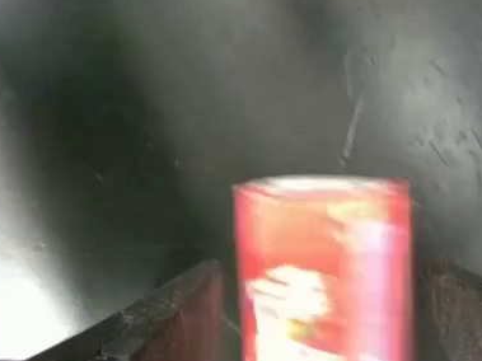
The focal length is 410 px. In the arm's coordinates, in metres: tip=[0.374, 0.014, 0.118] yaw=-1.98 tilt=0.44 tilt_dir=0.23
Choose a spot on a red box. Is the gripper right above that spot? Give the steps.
Red box: pixel (322, 301)
Where the gripper would land: (327, 277)
Offset right in the image ≈ -0.001 m
Offset up in the image ≈ -0.006 m
Image right, in the arm's axes = (cos(yaw), sin(yaw)) = (cos(-1.98), sin(-1.98)) = (-0.398, -0.917)
Image up, in the arm's axes = (-sin(yaw), cos(yaw)) = (0.917, -0.398)
Move = offset right · image right + offset up · image up = -0.001 · (-0.398, -0.917) + (-0.006) · (0.917, -0.398) = (-0.005, 0.003) m
Target = tip + move = (0.374, 0.014) + (-0.005, 0.003) = (0.369, 0.017) m
Length of the move = √((-0.005)² + 0.003²) = 0.006 m
Lined up (within 0.02 m)? 0.006 < 0.02, so yes
